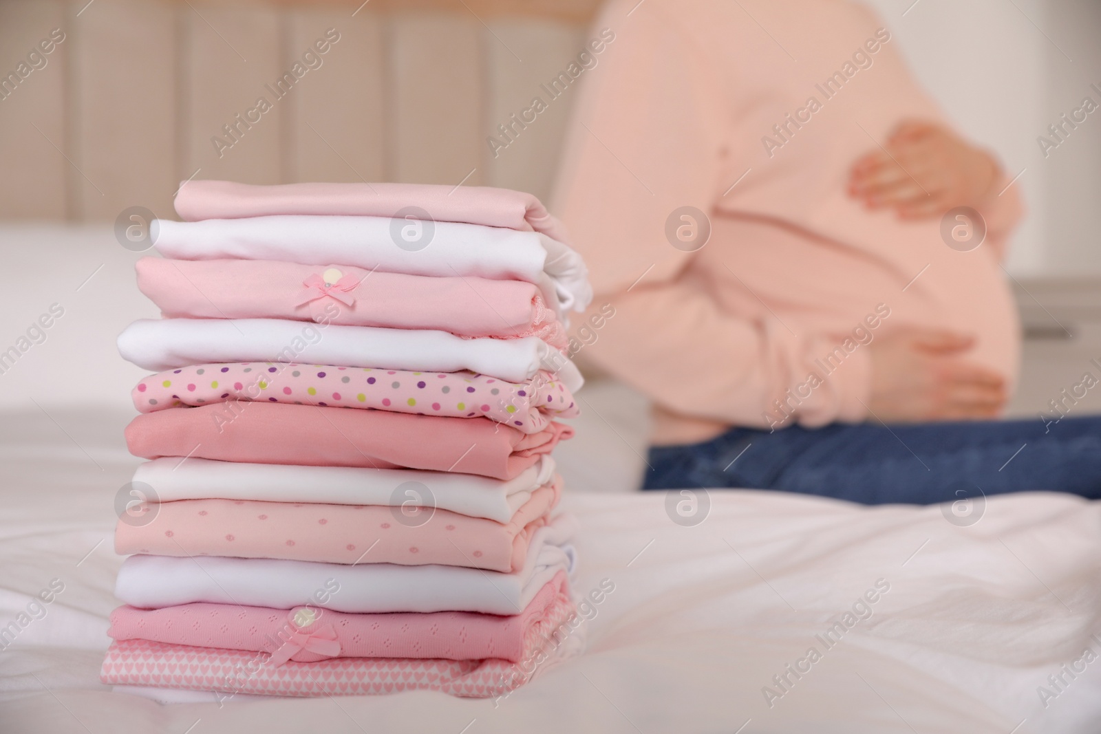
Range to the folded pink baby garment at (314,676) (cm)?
~48.6 centimeters

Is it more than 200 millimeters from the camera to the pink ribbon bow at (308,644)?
yep

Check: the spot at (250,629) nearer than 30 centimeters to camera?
nope

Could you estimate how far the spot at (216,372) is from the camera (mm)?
~497 millimeters

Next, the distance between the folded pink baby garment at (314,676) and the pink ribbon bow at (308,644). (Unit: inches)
~0.6 inches

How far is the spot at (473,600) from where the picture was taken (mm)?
~489 millimeters

